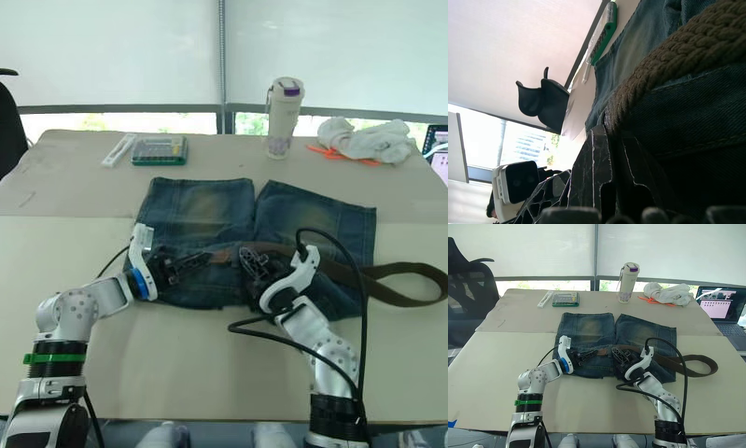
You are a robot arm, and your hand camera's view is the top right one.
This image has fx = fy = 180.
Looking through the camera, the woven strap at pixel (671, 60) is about 2.7in away.
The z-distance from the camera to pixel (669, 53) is 2.8in.
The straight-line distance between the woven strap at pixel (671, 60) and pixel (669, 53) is 0.2in.
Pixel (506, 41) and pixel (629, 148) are 43.2in apart.
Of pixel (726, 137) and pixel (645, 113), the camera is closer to pixel (726, 137).
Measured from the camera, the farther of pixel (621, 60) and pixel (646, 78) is pixel (621, 60).
